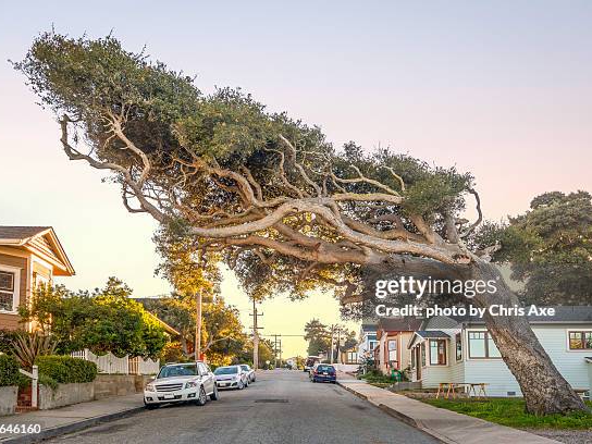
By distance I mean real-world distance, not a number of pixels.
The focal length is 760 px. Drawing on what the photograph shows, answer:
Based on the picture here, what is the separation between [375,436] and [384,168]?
10.2 meters

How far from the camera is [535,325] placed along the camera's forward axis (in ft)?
116

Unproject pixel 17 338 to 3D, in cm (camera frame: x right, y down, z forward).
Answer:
(-906, 381, 2500)

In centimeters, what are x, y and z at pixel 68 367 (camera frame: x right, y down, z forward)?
(-716, 456, 2408)

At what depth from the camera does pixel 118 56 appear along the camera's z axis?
21.5m

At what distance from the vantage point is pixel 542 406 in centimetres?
2080

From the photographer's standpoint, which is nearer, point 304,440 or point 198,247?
point 304,440

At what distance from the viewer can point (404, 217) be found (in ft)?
82.6

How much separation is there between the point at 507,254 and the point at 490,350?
13.2m

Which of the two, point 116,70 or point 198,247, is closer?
point 116,70

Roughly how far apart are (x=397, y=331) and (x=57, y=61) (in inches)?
1688

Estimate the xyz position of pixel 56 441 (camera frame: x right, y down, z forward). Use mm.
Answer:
(-4820, 4405, 15409)

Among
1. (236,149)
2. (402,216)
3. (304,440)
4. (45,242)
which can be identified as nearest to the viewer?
(304,440)

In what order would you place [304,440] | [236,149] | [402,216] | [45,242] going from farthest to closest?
[45,242] > [402,216] > [236,149] > [304,440]

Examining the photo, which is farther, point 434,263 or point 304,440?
point 434,263

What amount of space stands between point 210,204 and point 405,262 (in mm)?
6736

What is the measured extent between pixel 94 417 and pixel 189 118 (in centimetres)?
825

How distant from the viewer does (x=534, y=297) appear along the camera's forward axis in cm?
5049

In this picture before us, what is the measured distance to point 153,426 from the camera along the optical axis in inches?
718

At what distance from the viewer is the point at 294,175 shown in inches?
941

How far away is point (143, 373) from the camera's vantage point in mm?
38912

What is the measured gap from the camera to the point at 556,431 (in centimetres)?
1742

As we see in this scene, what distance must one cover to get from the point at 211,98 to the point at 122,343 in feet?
34.4
